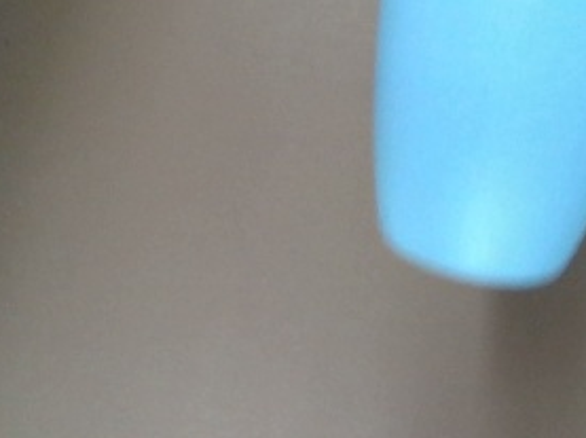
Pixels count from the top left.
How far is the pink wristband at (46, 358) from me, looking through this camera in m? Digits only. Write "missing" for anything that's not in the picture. missing
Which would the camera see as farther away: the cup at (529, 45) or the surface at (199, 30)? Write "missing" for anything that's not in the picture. surface at (199, 30)
